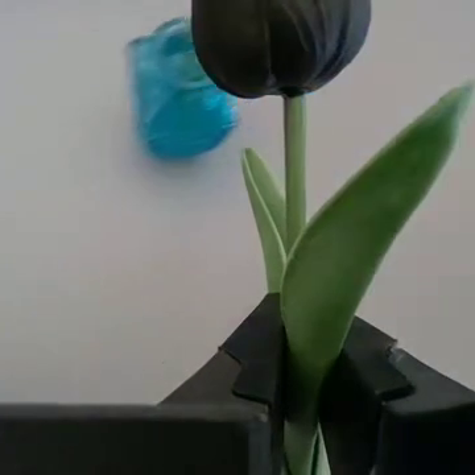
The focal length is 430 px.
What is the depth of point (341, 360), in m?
0.074
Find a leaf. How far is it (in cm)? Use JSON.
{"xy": [354, 251], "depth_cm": 7.4}
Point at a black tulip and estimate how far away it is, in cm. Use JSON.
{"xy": [281, 46], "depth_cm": 8.0}
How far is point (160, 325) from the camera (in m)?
0.340
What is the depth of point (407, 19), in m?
0.442
